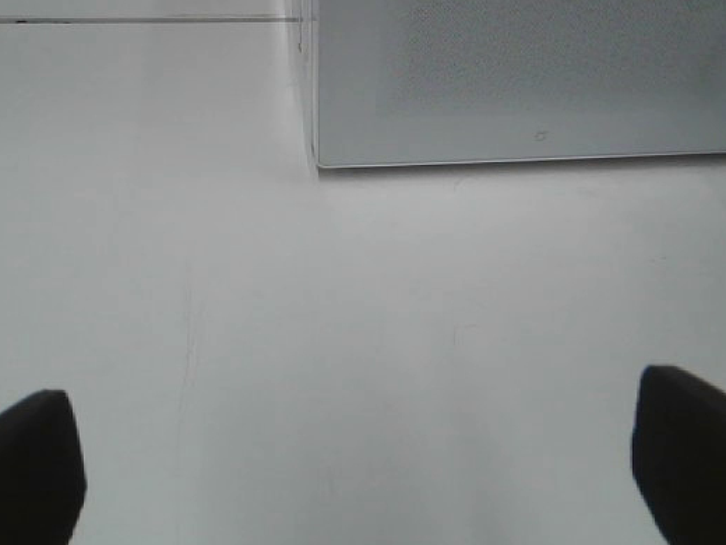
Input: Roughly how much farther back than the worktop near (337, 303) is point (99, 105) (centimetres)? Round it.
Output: 13
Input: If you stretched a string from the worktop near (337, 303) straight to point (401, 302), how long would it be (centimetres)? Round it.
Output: 4
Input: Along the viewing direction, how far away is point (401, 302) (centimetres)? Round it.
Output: 46
